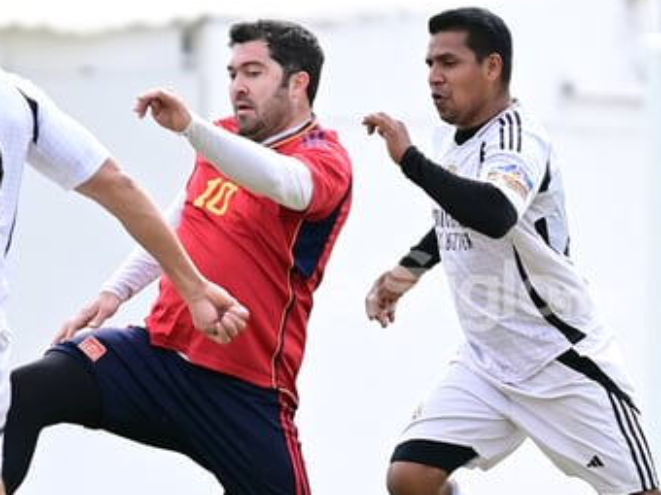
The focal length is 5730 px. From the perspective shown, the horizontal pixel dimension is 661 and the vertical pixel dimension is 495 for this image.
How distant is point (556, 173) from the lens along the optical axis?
1871 cm

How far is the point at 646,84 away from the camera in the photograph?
3638 cm

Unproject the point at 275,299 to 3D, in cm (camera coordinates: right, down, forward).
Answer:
(-18, 17, 1821)

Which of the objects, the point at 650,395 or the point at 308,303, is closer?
the point at 308,303

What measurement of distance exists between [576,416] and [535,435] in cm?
24

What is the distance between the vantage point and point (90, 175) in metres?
15.8

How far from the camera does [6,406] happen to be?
53.0 feet

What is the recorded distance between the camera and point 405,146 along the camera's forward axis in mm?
16561

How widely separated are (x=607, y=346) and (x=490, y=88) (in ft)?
3.59

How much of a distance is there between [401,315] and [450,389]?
17.7 m

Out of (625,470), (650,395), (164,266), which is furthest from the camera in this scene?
(650,395)

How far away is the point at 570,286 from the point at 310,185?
178 centimetres

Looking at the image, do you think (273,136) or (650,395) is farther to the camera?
(650,395)

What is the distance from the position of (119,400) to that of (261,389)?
0.49 m

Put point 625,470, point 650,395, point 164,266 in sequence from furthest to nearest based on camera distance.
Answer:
point 650,395
point 625,470
point 164,266

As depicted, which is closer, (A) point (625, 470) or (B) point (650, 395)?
(A) point (625, 470)

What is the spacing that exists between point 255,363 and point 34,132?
7.73ft

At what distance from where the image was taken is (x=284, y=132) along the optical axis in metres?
18.3

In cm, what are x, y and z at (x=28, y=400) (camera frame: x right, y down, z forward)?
(-95, 48, 1797)

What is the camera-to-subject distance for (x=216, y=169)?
1734 centimetres

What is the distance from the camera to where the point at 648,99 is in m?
34.4

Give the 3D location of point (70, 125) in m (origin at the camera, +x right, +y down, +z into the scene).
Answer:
(-0.72, -0.34, 15.92)

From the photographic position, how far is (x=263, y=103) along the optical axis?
717 inches
